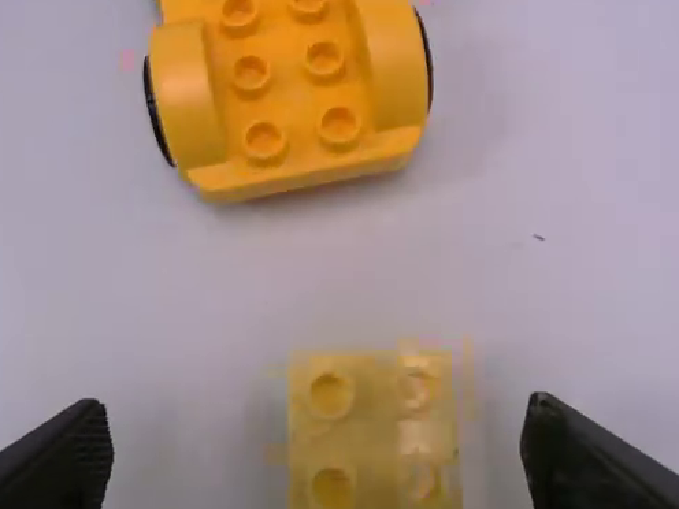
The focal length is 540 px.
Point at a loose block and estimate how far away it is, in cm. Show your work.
Pixel: (375, 452)
Endpoints: (288, 448), (457, 448)
Size in the image = 457 - 288 = 169 px
Actual size ≈ 3.0 cm
Depth = focal length * actual size / size in the image = 540 * 3.0 / 169 = 9.6 cm
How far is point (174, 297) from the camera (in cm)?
12.6
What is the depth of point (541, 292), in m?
0.125
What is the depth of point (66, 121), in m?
0.139
